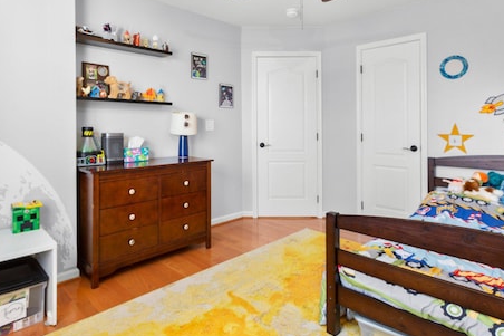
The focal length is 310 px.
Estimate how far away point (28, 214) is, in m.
2.141
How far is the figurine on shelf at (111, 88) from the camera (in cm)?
282.4
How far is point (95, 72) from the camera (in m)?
2.795
